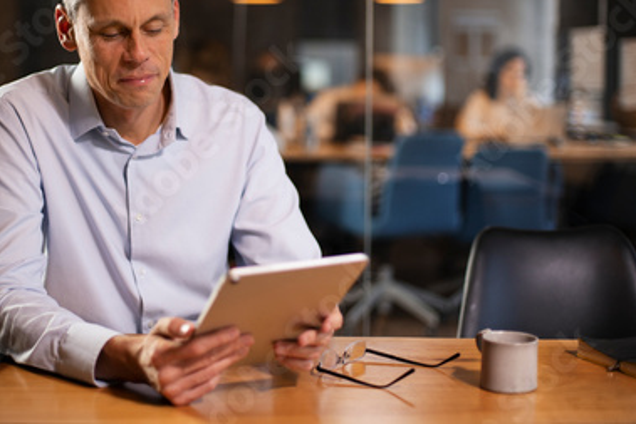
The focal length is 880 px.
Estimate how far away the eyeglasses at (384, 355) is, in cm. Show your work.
Edge pixels: (315, 369), (460, 353)
True size ≈ 27.6 cm
Apparent size = √((460 − 315)² + (369 − 353)²) = 146 px
Depth = focal length × true size / apparent size = 880 × 27.6 / 146 = 166.4 cm
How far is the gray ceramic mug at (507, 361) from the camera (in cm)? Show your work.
Edge pixels: (507, 330), (508, 394)
True size ≈ 11.1 cm
Apparent size = √((508 − 507)² + (394 − 330)²) = 64 px
Depth = focal length × true size / apparent size = 880 × 11.1 / 64 = 152.6 cm
